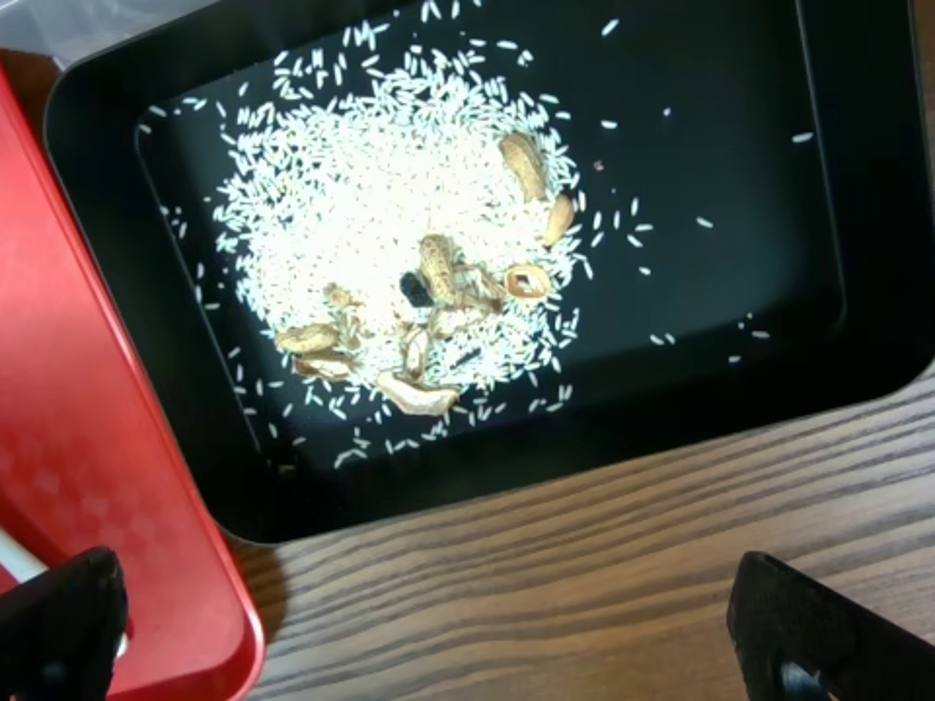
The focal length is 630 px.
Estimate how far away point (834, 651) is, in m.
0.07
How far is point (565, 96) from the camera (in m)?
0.23
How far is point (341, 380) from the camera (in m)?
0.27
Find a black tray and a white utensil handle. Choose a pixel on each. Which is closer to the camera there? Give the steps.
Black tray: at (811, 269), depth ≈ 23.7 cm
White utensil handle: at (6, 548), depth ≈ 29.6 cm
Compare the depths: 23.7 < 29.6
Closer to the camera: black tray
